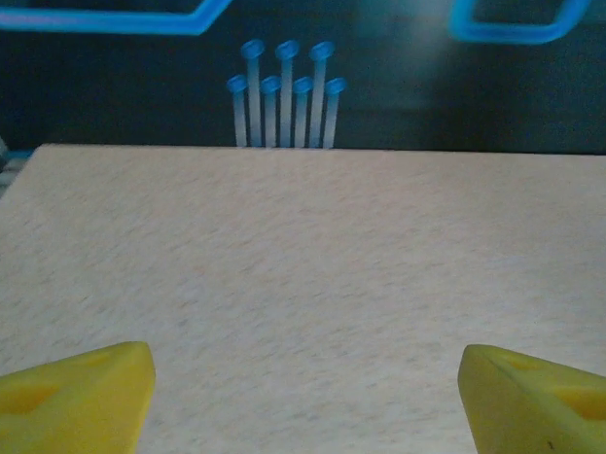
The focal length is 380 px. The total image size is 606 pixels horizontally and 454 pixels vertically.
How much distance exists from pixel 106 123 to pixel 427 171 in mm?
401

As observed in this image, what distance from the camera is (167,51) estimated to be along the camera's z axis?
399 millimetres

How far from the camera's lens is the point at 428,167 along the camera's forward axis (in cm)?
47.5

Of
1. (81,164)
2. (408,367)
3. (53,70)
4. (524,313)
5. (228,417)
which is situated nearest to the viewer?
(228,417)

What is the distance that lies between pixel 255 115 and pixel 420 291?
0.914 feet

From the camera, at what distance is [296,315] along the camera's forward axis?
1.077 feet

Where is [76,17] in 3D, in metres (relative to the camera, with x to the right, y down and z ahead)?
(-0.227, -0.210, 0.373)

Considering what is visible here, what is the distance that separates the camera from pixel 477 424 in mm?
82

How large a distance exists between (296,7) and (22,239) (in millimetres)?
356

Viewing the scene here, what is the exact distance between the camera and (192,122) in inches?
18.24

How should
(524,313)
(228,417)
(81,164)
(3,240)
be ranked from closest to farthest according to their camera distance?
(228,417) < (524,313) < (3,240) < (81,164)

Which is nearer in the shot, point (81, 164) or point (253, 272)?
point (253, 272)

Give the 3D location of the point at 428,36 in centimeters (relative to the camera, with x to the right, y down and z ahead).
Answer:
(13.3, -20.2, 39.6)

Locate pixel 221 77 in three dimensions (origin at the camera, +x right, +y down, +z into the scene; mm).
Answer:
(-92, -168, 422)

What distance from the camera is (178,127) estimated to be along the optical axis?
18.45 inches

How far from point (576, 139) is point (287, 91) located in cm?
38.7

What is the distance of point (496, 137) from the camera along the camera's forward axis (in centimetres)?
49.3

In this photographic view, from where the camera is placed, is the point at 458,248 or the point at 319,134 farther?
the point at 319,134

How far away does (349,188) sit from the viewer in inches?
17.39

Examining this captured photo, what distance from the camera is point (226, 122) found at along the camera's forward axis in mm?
464

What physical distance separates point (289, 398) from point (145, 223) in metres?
0.23

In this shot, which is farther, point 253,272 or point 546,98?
point 546,98

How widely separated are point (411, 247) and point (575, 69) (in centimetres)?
28.6
